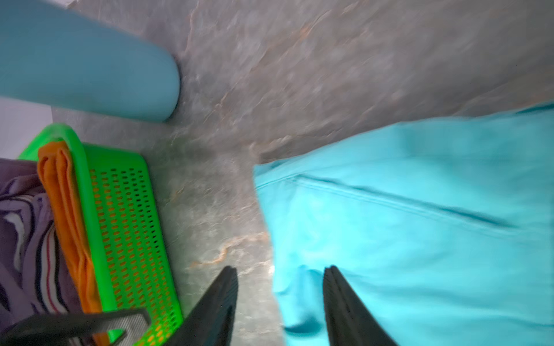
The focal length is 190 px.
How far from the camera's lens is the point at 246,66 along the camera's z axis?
0.730 feet

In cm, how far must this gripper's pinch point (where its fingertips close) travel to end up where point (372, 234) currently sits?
9.4

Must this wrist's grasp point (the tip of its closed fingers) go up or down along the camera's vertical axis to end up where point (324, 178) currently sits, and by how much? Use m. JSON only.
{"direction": "up", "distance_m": 0.044}

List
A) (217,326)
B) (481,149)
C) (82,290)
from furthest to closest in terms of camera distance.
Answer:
(82,290)
(481,149)
(217,326)

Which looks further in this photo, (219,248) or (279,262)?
(219,248)

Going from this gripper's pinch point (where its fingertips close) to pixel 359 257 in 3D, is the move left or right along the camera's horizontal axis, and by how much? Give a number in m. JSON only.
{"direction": "right", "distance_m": 0.067}

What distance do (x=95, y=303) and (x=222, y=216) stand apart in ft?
0.498

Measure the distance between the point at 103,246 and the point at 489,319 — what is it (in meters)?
0.351

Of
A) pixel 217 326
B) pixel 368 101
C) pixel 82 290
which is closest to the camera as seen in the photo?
pixel 217 326

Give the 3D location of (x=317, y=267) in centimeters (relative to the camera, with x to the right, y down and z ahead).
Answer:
(3.8, 8.0, 17.3)

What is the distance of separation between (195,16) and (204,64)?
0.059 metres

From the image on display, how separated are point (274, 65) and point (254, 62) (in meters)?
0.025

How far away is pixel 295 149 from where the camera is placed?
0.204 meters

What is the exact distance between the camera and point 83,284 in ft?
0.678

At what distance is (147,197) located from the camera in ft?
0.937

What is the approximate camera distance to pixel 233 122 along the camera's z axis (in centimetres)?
23.5

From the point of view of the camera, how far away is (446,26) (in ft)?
0.484

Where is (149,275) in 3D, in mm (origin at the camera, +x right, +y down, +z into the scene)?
(-171, 133, 264)

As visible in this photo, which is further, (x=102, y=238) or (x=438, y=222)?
(x=102, y=238)

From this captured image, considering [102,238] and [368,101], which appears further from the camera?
[102,238]

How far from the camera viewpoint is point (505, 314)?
12.9 centimetres

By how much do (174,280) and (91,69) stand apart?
0.906ft

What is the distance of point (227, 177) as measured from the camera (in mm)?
243

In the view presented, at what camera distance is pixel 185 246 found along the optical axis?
0.284m

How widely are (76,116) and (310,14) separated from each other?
483 millimetres

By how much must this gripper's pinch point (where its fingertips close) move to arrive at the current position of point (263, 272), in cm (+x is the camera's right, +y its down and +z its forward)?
(-1.6, 6.2, 13.5)

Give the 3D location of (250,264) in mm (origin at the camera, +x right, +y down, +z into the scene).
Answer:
(-31, 106, 237)
